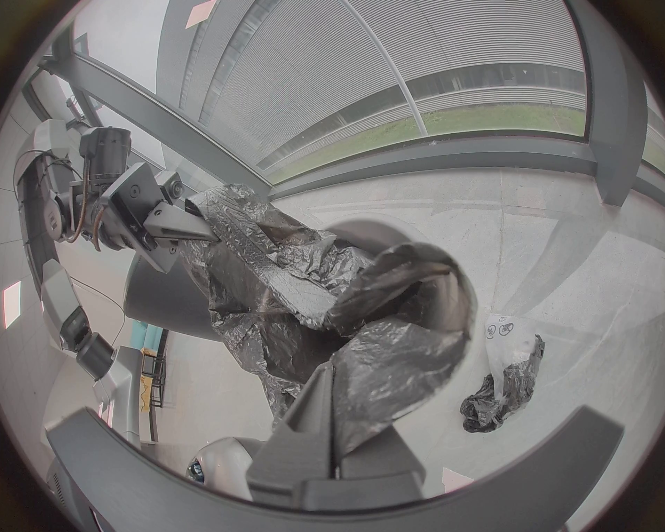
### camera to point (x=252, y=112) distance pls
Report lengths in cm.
Approximately 54.4 centimeters.

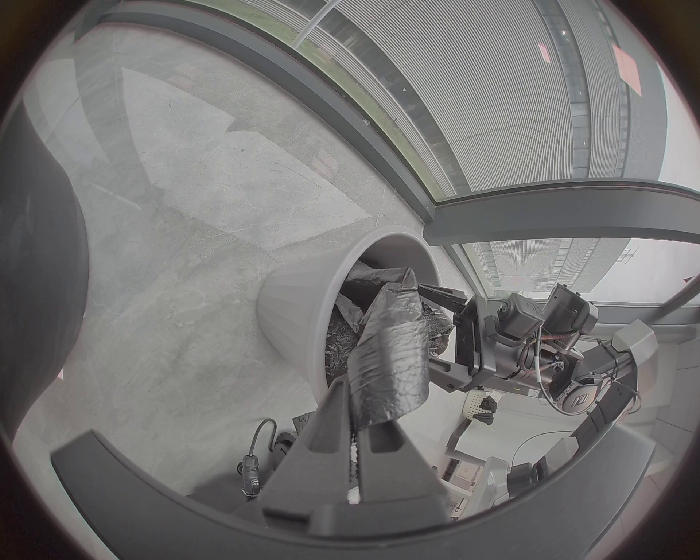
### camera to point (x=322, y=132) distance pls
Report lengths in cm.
Approximately 38.1 centimeters.

